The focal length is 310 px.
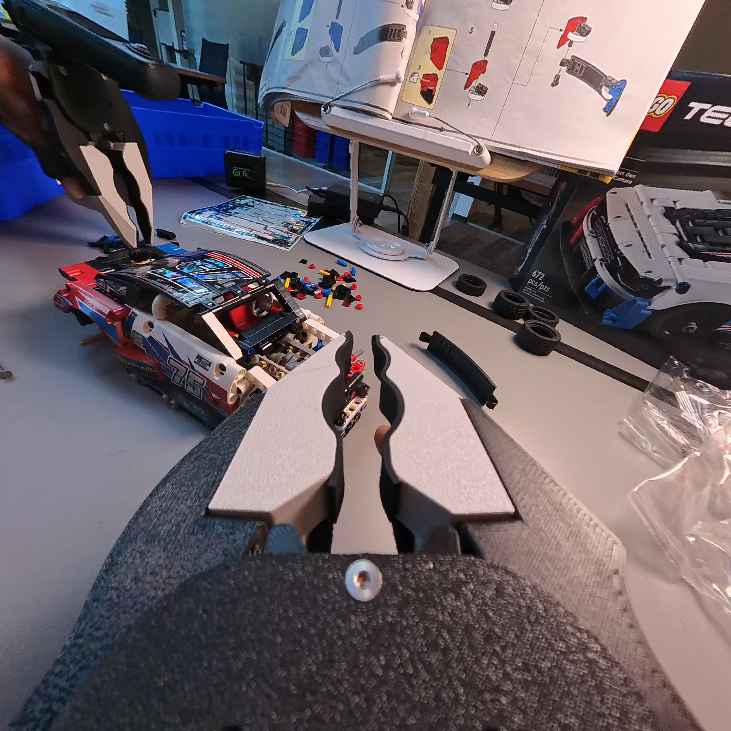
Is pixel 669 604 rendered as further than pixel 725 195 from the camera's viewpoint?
No

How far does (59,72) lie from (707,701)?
59.2cm

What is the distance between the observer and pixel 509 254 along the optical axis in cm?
306.3

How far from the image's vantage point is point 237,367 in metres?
0.19

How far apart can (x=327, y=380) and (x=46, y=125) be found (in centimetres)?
37.2

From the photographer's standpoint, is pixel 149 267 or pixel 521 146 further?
pixel 521 146

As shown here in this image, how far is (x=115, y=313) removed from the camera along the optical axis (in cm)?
20.3

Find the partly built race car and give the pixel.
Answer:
[190,316]

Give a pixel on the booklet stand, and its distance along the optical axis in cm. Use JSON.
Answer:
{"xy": [379, 245], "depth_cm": 49.8}

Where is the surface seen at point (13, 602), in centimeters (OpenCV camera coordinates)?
(-14.7, 9.9, 12.8)

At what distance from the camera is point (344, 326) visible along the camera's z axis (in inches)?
12.83

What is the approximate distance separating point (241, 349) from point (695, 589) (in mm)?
316

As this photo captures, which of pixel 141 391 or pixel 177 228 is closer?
pixel 141 391

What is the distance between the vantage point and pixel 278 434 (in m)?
0.08

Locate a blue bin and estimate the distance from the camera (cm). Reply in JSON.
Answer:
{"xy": [190, 134], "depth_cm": 56.4}

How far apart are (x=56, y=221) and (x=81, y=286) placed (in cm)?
26.8

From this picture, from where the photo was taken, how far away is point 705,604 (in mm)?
180

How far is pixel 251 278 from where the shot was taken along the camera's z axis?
0.23 m

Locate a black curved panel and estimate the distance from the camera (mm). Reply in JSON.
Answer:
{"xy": [460, 366], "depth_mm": 290}

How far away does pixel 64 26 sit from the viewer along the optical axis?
0.778 feet

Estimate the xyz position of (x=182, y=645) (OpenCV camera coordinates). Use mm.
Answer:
(-25, 39, 43)
